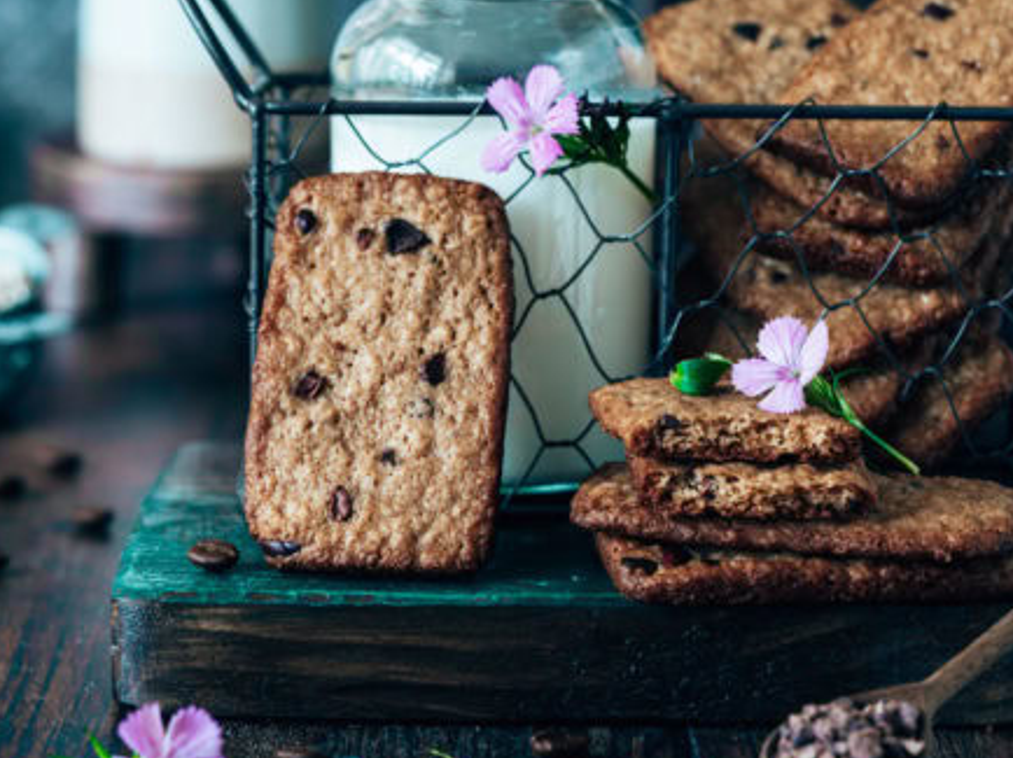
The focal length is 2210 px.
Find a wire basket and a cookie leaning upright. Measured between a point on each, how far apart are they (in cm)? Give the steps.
Wire basket: at (720, 292), depth: about 46.9 cm
Cookie leaning upright: at (381, 374), depth: about 44.3 cm
Gap in the image plane: about 7.2 cm
Depth gap = 46.9 - 44.3 = 2.6 cm
Straight-line distance = sqrt(gap in the image plane^2 + depth gap^2) = sqrt(7.2^2 + 2.6^2) = 7.7 cm
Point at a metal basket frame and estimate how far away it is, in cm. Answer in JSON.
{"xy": [682, 166], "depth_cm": 51.1}
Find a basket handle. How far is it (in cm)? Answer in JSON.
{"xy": [201, 24], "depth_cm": 46.0}
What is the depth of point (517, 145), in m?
0.443
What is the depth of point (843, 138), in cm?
46.3
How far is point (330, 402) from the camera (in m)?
0.443
